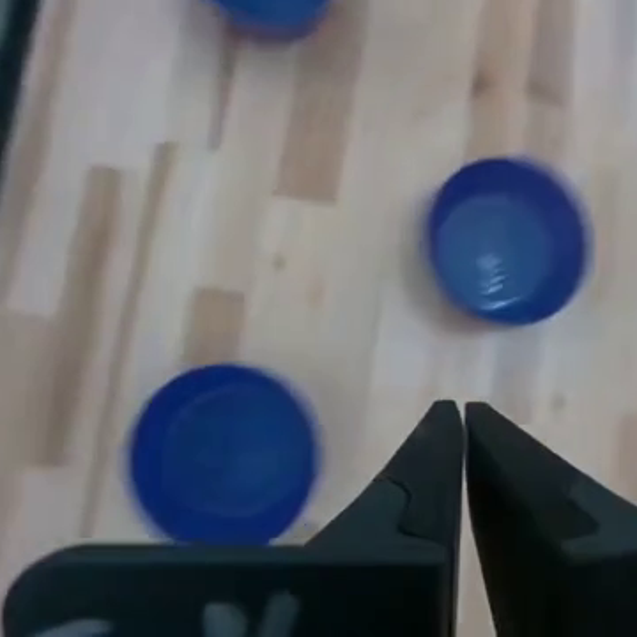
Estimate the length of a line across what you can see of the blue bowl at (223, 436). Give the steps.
True size ≈ 11.9 cm
Edge pixels: (130, 454), (317, 454)
Size in pixels = 317 − 130 = 187 px
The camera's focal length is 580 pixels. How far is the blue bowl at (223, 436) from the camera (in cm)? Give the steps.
Depth = focal length × true size / size in pixels = 580 × 11.9 / 187 = 36.9 cm
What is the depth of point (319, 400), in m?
0.404
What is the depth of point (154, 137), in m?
0.404
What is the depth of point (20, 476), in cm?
37.2
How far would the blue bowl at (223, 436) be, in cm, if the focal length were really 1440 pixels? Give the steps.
Depth = focal length × true size / size in pixels = 1440 × 11.9 / 187 = 91.6 cm
